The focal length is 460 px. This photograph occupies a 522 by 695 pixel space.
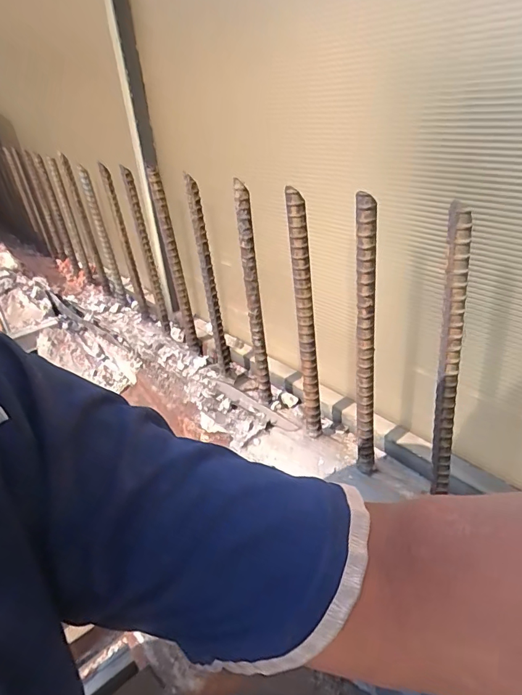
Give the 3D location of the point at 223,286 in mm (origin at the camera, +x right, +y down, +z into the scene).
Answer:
(-69, -112, 853)

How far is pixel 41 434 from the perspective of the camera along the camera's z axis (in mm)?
188

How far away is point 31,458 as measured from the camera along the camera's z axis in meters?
0.183

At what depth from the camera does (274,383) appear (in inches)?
30.07

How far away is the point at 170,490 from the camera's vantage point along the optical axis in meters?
0.199

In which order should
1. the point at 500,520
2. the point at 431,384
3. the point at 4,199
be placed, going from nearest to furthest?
the point at 500,520
the point at 431,384
the point at 4,199

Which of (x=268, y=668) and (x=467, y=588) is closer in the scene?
(x=467, y=588)

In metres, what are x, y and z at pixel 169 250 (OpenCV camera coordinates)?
(-0.152, -0.162, 0.773)

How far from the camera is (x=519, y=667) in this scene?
18.2cm

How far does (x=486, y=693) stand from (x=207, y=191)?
0.766 m

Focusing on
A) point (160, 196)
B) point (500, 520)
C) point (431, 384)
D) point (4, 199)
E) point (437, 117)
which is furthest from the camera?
point (4, 199)

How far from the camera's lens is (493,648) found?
187mm

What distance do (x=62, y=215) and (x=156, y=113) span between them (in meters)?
0.525

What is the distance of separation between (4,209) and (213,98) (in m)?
1.435

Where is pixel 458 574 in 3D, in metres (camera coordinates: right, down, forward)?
(0.086, 0.098, 0.200)

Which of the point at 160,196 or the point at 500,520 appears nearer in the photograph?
the point at 500,520

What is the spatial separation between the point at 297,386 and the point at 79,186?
2.185 ft

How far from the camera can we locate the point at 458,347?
41.0cm

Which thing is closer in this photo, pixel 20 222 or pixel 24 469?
pixel 24 469

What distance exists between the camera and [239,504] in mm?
202

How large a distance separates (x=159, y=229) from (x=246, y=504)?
63.9 cm

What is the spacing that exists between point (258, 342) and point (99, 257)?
24.55 inches

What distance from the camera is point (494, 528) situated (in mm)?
200
